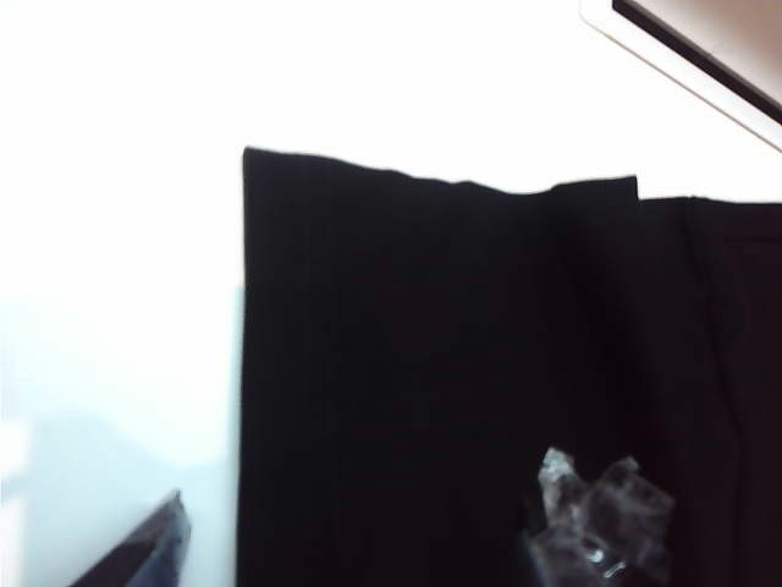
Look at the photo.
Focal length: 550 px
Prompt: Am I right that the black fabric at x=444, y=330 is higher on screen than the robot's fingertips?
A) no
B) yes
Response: B)

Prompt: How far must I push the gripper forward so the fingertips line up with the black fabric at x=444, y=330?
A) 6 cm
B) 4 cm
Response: A)

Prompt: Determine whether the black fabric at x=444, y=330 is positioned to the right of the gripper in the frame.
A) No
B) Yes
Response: B)

